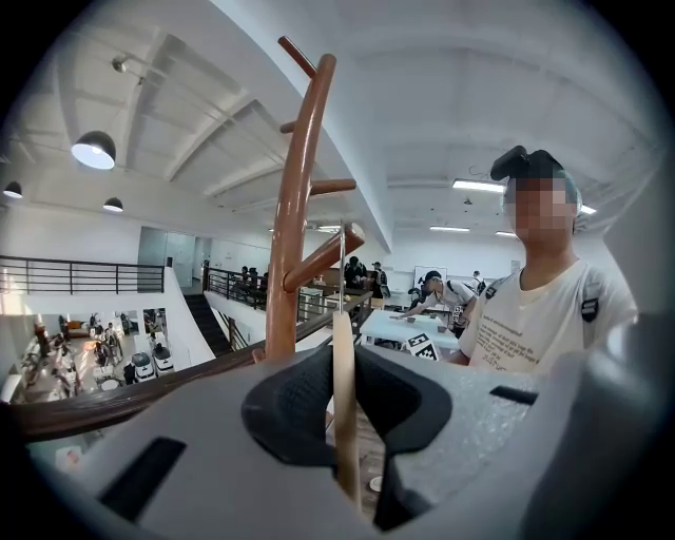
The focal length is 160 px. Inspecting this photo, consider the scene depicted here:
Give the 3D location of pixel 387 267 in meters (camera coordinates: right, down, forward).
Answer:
(1.906, -0.077, 6.020)

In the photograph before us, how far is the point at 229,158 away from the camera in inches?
116.85

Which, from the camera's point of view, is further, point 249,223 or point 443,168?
point 249,223

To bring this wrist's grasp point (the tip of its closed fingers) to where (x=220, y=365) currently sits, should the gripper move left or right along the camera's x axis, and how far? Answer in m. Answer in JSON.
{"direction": "left", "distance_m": 0.415}

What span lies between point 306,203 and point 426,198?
5.003m

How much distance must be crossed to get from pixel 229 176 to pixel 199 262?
4.308 m

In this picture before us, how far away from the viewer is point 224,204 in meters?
5.320

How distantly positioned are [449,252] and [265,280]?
6457 millimetres

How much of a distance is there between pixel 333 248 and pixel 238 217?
25.252 ft

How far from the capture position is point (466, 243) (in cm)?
514.2

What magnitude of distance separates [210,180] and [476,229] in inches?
374.43

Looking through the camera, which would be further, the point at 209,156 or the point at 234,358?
the point at 209,156

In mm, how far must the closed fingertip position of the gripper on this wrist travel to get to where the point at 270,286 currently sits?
90

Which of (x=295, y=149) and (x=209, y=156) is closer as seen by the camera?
(x=295, y=149)

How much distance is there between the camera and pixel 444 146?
2.126 meters

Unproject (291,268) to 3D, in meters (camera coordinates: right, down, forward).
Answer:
(-0.045, -0.001, 0.149)

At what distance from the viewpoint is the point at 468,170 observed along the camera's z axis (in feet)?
8.240

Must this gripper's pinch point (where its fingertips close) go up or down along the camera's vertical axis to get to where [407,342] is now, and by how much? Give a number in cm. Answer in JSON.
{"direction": "down", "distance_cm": 14.7}

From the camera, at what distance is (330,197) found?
4507mm

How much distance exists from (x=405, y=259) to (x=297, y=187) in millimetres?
6267

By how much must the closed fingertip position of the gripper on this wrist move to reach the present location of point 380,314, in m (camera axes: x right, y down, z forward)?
(0.637, 0.652, 2.257)

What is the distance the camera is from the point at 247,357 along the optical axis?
0.537 metres

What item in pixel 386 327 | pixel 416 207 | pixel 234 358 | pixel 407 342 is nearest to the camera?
pixel 407 342

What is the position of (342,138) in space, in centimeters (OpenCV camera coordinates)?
(2.8, -97.5, 98.9)

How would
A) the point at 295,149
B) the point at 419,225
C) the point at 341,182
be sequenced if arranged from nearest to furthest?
the point at 295,149
the point at 341,182
the point at 419,225

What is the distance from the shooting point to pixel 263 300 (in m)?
4.284

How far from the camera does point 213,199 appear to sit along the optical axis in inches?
190.73
